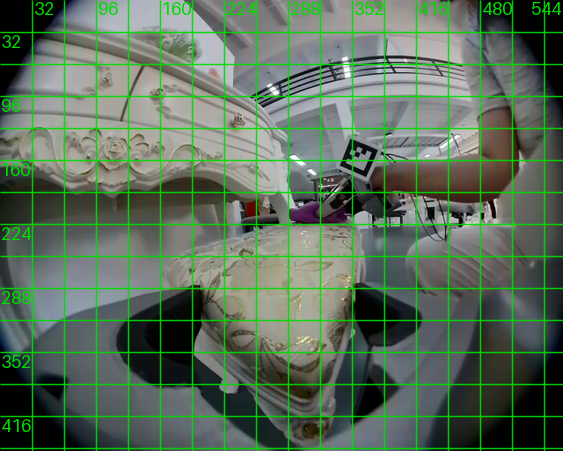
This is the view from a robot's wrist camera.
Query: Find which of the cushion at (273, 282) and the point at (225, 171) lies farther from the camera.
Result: point at (225, 171)
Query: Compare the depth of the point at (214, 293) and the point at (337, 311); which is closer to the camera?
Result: point at (337, 311)
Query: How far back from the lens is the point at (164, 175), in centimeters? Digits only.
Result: 13.7
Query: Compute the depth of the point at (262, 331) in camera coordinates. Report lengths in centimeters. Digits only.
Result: 6.0
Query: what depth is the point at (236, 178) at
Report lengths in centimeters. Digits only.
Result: 25.2
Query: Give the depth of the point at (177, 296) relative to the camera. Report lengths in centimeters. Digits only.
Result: 7.7
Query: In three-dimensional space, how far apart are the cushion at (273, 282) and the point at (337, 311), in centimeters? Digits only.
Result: 4.7
